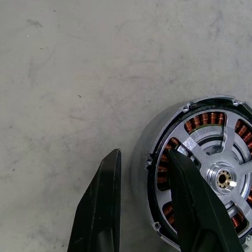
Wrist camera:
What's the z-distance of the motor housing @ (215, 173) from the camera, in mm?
101
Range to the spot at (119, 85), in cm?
11.4
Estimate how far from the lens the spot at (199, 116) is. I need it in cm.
10.7
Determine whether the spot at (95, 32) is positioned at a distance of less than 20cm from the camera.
yep
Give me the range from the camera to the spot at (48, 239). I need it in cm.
9.9
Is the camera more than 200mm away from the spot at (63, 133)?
nope
